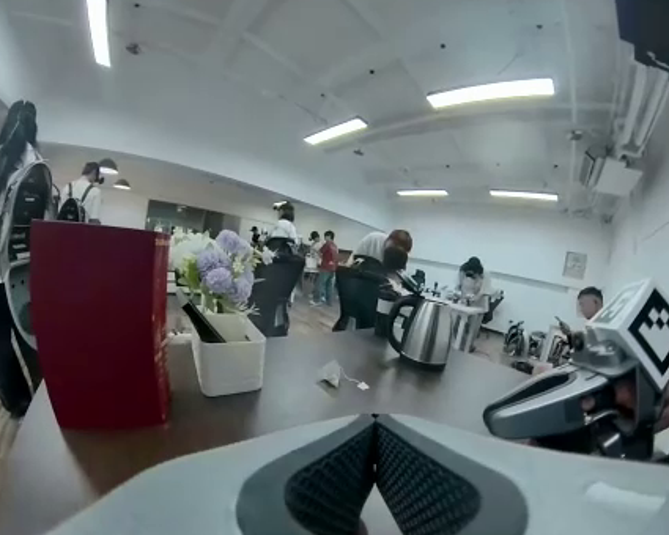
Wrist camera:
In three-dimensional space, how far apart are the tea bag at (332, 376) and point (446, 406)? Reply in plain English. The distance is about 0.26 metres.
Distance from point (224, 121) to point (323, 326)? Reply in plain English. Best guess: 3.71 metres.
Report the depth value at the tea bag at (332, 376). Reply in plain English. Looks like 0.50 metres.
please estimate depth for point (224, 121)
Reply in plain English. Its depth is about 3.66 metres.
